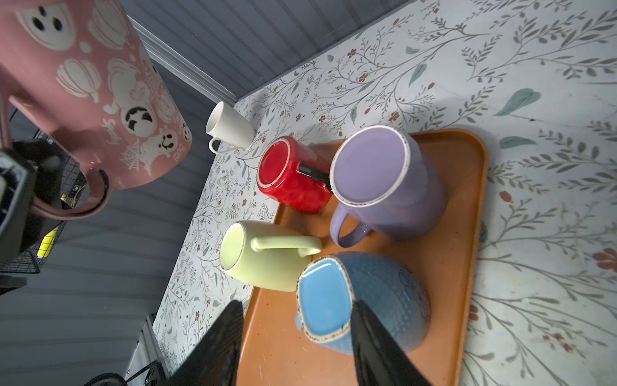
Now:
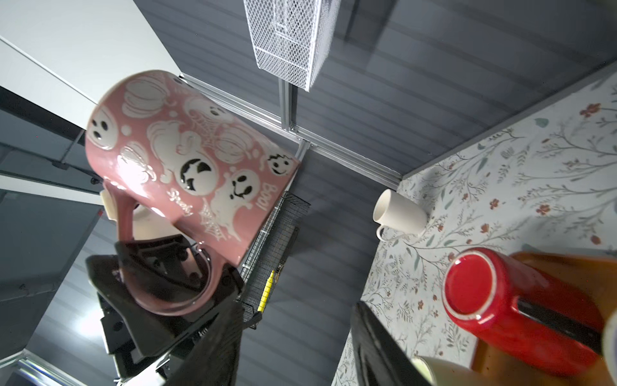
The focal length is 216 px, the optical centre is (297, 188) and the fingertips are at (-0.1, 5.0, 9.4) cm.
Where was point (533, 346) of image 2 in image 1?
[304, 197]
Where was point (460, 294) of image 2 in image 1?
[268, 171]
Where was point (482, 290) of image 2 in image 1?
[281, 164]
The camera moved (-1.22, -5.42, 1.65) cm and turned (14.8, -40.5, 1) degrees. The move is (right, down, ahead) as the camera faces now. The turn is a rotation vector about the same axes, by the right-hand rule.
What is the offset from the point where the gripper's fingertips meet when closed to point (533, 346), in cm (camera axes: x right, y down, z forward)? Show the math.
In image 1: (304, 197)
Lens distortion: small, but non-square pixels can throw off triangulation
Estimated depth ≈ 18.7 cm
Right of the camera ≈ 20.5 cm
Down from the camera ≈ 12.8 cm
Offset = (right, down, depth) - fingertips = (20.5, 12.8, 18.7) - (-0.1, 5.0, 9.4) = (20.6, 7.8, 9.3) cm
If I closed now, would that point be between the fingertips? no
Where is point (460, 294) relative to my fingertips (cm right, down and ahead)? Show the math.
In image 1: (268, 171)
Lens distortion: small, but non-square pixels can throw off triangulation
Estimated depth ≈ 23.2 cm
Right of the camera ≈ 17.5 cm
Down from the camera ≈ 10.7 cm
Offset = (right, down, depth) - fingertips = (17.5, 10.7, 23.2) - (-0.1, 5.0, 9.4) = (17.6, 5.7, 13.8) cm
If I closed now, would that point be between the fingertips? no
